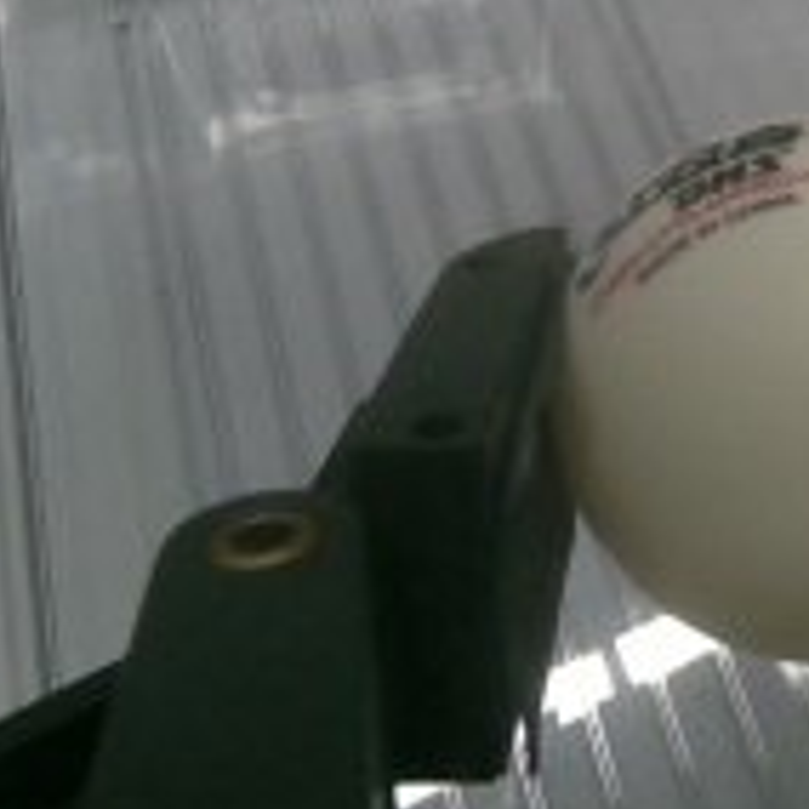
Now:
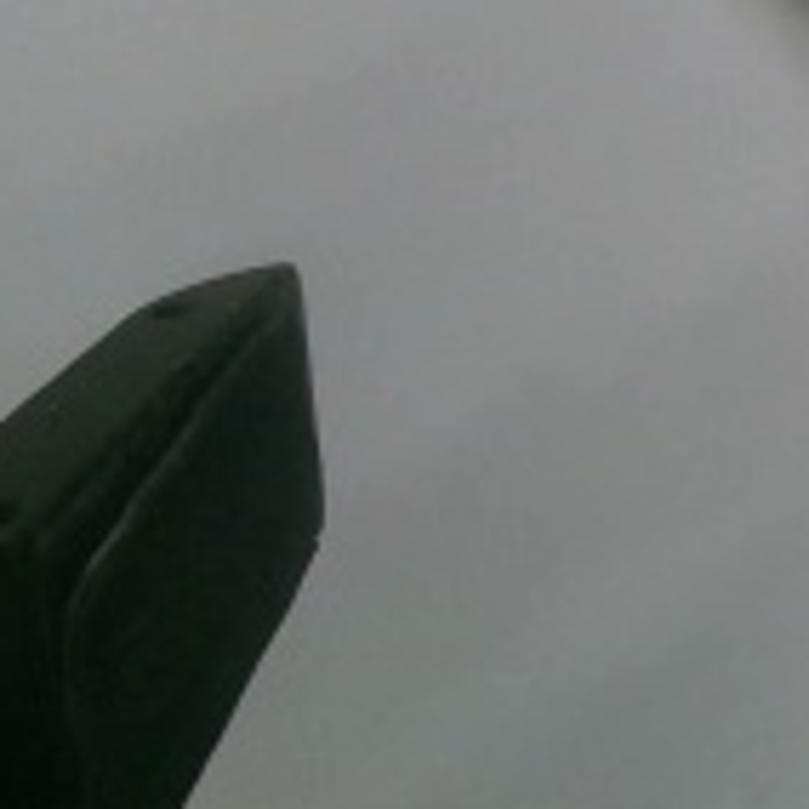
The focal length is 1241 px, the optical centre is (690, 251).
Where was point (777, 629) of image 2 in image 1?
out of view
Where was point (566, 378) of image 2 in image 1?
out of view
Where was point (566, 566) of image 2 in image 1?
out of view
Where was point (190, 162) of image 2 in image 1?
out of view
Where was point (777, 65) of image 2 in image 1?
out of view
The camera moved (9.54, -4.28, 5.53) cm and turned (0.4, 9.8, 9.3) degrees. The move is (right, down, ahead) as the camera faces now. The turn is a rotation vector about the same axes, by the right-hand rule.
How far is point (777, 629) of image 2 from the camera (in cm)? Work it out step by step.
Match in image 1: out of view, so can't triangulate
Estimated depth ≈ 17.8 cm
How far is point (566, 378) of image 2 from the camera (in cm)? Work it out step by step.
Match in image 1: out of view, so can't triangulate
Estimated depth ≈ 19.6 cm
